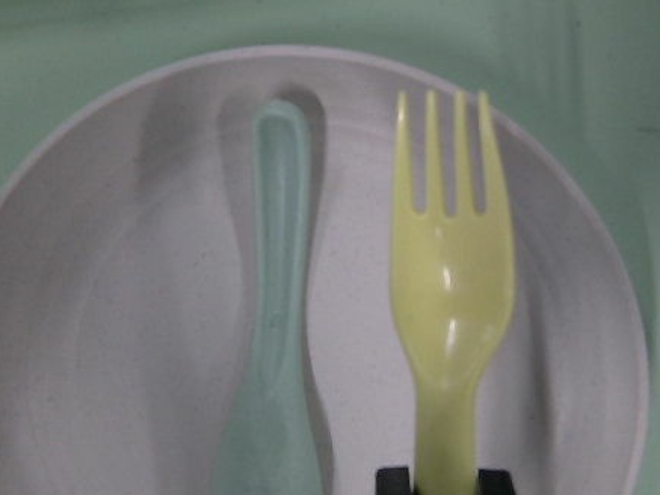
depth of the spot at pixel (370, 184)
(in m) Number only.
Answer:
0.213
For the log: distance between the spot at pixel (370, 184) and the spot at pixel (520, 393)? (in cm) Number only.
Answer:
8.2
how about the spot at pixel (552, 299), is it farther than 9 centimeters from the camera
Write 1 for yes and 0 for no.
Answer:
1
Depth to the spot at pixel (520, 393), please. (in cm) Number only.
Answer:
21.9
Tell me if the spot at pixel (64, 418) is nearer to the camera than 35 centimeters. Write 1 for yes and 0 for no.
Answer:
1
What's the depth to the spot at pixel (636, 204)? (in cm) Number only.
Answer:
21.0
